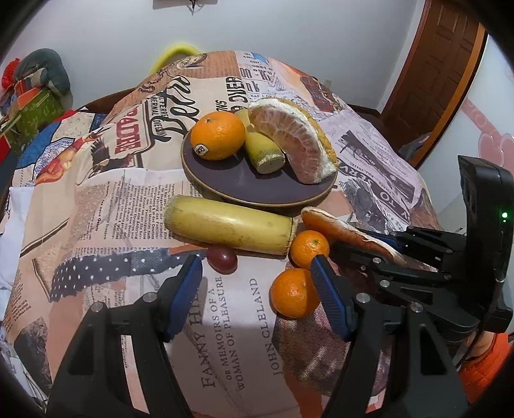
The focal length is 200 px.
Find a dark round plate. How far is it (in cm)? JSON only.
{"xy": [257, 201], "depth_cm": 18.3}
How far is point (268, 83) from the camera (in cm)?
44.6
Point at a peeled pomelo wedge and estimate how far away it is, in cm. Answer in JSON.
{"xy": [292, 141], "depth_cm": 20.0}
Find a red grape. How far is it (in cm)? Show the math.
Pixel: (221, 260)
Edge pixels: (221, 245), (221, 274)
Span in pixels = 274 − 245 = 29 px
True span ≈ 2.2 cm
Depth = focal length × true span ÷ span in pixels = 200 × 2.2 ÷ 29 = 15.2 cm
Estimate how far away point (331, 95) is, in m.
0.516
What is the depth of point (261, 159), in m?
0.203
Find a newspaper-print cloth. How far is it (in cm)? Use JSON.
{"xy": [225, 321], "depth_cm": 12.5}
